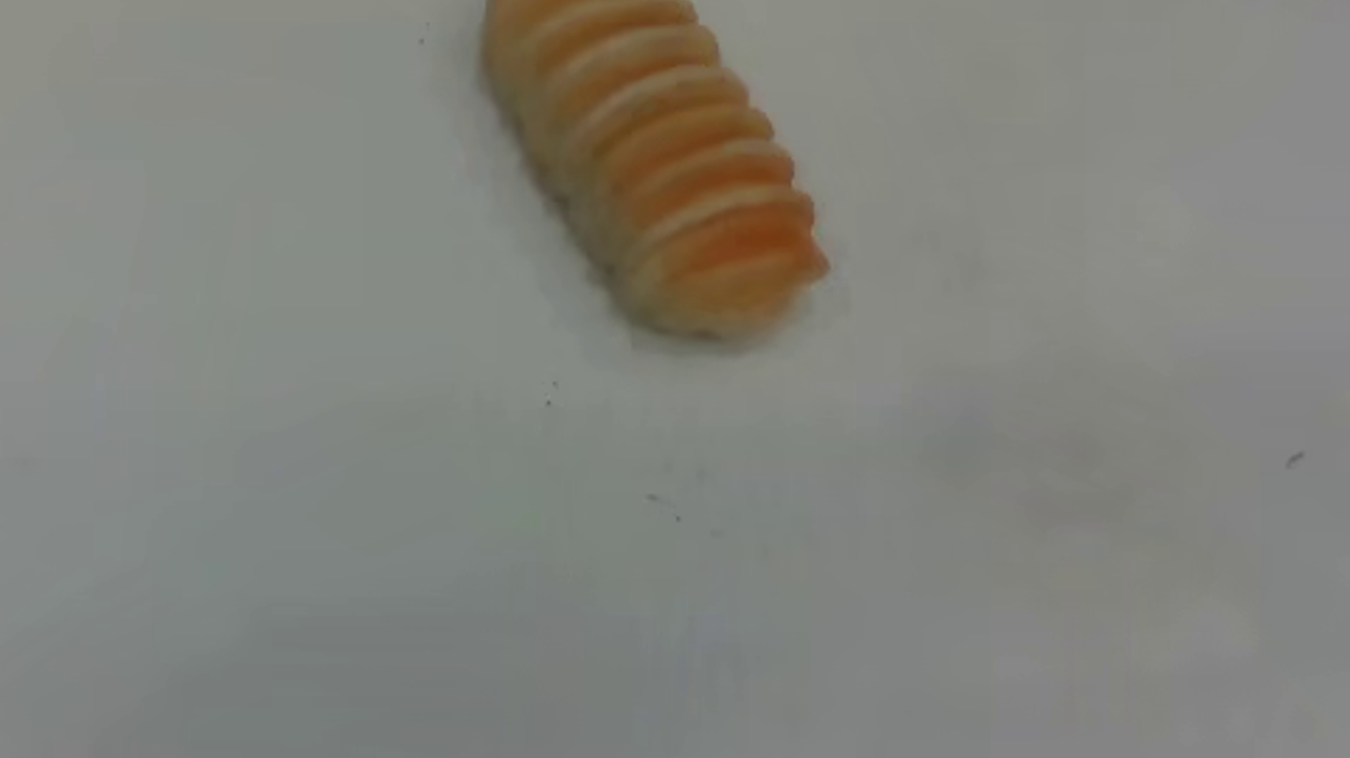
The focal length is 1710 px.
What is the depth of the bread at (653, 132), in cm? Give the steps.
True span ~ 6.2 cm
Endpoints: (557, 195), (736, 79)
Apparent span = sqrt((736 - 557)**2 + (195 - 79)**2) = 213 px
Distance from the camera = focal length * true span / apparent span = 1710 * 6.2 / 213 = 49.8 cm
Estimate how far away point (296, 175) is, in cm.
52.2
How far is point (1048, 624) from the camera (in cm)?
45.6
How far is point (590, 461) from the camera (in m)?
0.48
